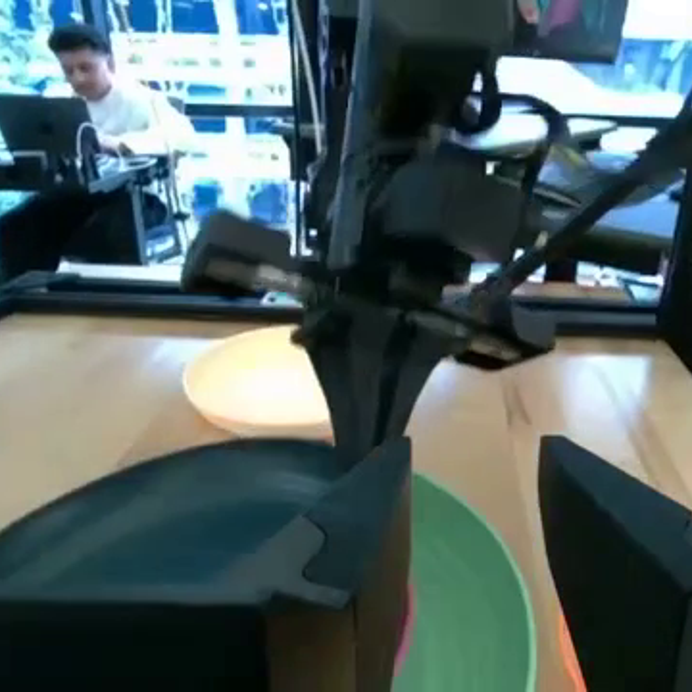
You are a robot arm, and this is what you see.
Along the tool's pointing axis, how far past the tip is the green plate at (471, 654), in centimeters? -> 12.1 cm ahead.
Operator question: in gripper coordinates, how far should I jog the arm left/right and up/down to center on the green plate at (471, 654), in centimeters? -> You'd move 1.5 cm right and 17.0 cm down.
